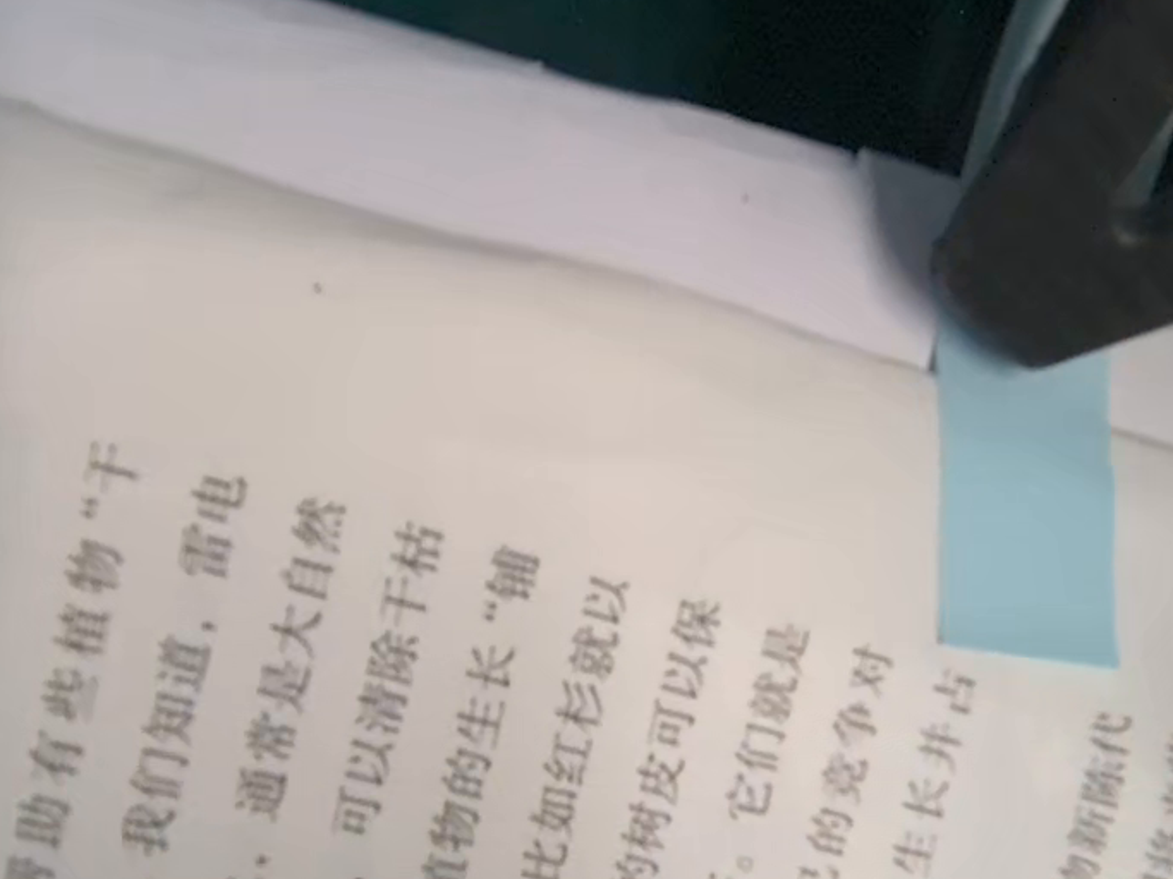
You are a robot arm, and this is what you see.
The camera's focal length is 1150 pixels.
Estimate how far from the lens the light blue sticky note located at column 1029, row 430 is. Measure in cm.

Approximately 11.1 cm.

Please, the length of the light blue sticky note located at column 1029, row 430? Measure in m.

Roughly 0.026 m at its longest.

